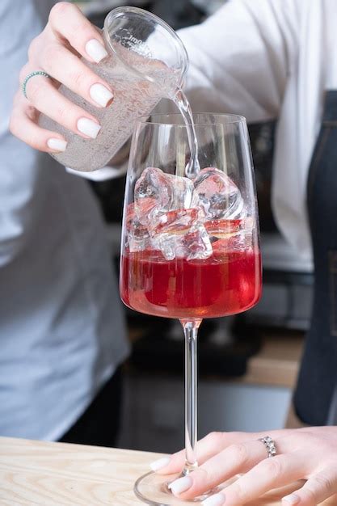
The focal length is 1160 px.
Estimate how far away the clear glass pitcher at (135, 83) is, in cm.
77.3
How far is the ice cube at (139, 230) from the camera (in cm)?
71.9
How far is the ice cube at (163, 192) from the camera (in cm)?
70.6
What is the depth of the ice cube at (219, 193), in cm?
70.6
